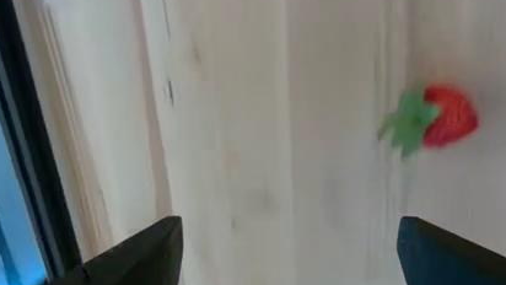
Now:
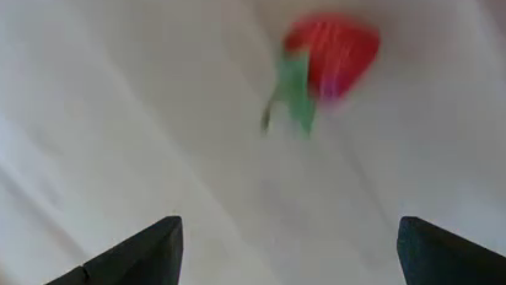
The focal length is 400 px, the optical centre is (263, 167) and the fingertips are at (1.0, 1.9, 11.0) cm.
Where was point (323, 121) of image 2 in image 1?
[417, 157]
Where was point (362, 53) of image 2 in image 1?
[467, 126]
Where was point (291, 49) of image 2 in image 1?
[427, 100]
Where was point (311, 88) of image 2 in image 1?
[425, 134]
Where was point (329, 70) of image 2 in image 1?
[442, 127]
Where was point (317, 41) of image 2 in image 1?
[448, 106]
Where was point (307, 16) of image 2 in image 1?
[447, 83]
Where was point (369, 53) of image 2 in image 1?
[474, 127]
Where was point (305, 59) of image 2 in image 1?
[434, 113]
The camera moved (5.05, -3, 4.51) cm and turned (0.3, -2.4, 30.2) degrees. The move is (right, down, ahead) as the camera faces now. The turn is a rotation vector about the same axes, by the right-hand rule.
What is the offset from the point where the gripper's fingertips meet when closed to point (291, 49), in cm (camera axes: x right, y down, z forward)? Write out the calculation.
Match in image 1: (427, 100)
Lens distortion: small
Corrected for the turn = (427, 100) rotated by (-0.3, 2.4, -30.2) degrees = (389, 22)
Shift in x = 389 - 291 = 98 px
Pixels from centre = 389 - 263 = 126 px
Depth = (focal length * move right - pixels from centre * move ahead) / shift = (400 * 5.05 - 126 * 4.51) / 98 = (2020 - 568.26) / 98 = 1451.74 / 98 = 14.8 cm
Right of the camera = (x - centre x) * depth / focal length = (291 - 263) * 14.8 / 400 = 1.0 cm
Down from the camera = (y - centre y) * depth / focal length = (49 - 167) * 14.8 / 400 = -4.4 cm
From the fingertips = (right, down, depth) - fingertips = (1.0, -4.4, 14.8) - (1.0, 1.9, 11.0) = (0.0, -6.3, 3.8) cm
Between the fingers? no
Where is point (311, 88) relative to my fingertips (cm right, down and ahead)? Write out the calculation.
Match in image 1: (425, 134)
Lens distortion: small
Corrected for the turn = (425, 134) rotated by (-0.3, 2.4, -30.2) degrees = (405, 53)
Shift in x = 405 - 311 = 94 px
Pixels from centre = 405 - 263 = 142 px
Depth = (focal length * move right - pixels from centre * move ahead) / shift = (400 * 5.05 - 142 * 4.51) / 94 = (2020 - 640.42) / 94 = 1379.58 / 94 = 14.7 cm
Right of the camera = (x - centre x) * depth / focal length = (311 - 263) * 14.7 / 400 = 1.8 cm
Down from the camera = (y - centre y) * depth / focal length = (88 - 167) * 14.7 / 400 = -2.9 cm
From the fingertips = (right, down, depth) - fingertips = (1.8, -2.9, 14.7) - (1.0, 1.9, 11.0) = (0.8, -4.8, 3.7) cm
Between the fingers? no
